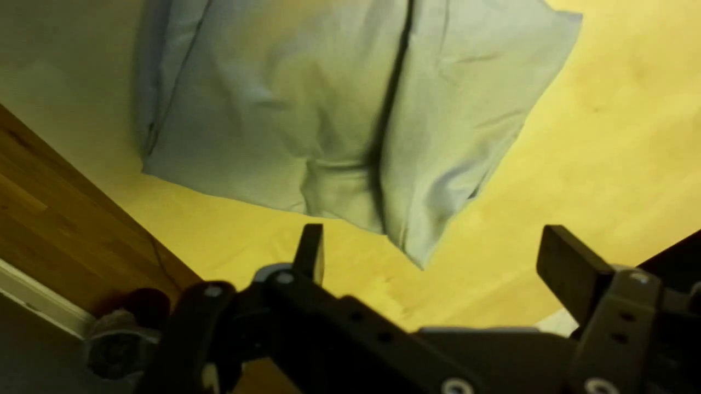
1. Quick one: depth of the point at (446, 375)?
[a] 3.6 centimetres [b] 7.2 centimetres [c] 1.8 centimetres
[b] 7.2 centimetres
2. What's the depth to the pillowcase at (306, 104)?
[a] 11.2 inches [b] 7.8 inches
[a] 11.2 inches
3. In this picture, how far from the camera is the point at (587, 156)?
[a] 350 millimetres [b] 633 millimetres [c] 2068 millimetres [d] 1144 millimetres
[a] 350 millimetres
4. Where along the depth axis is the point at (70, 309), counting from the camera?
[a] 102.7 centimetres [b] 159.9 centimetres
[b] 159.9 centimetres
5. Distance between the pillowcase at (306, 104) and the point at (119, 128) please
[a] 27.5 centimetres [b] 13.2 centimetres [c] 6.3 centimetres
[b] 13.2 centimetres
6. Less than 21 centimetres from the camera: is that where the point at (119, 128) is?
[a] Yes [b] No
[b] No
